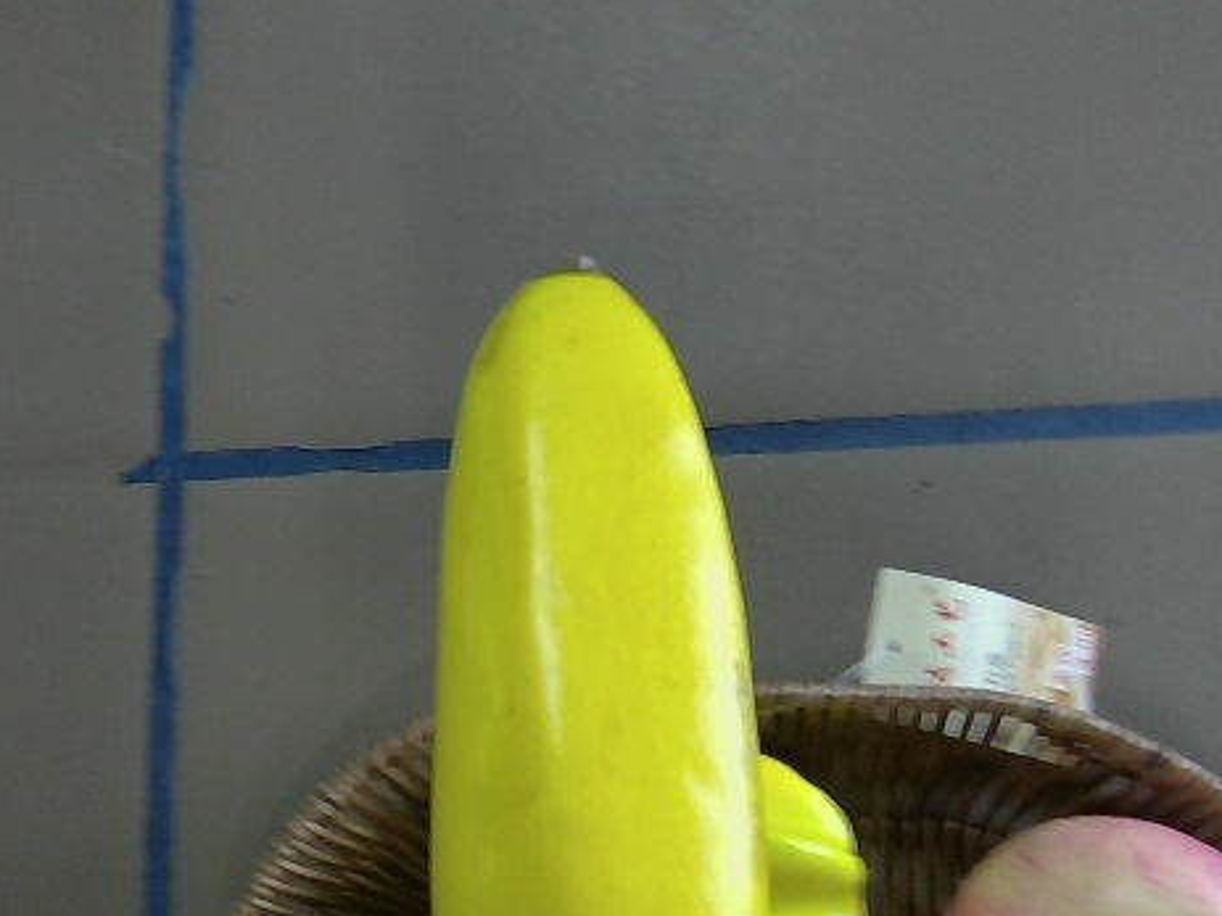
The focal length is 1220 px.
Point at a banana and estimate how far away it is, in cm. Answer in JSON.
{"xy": [597, 877], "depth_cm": 11.2}
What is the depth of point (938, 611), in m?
0.338
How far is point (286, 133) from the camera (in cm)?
42.5
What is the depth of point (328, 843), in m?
0.347
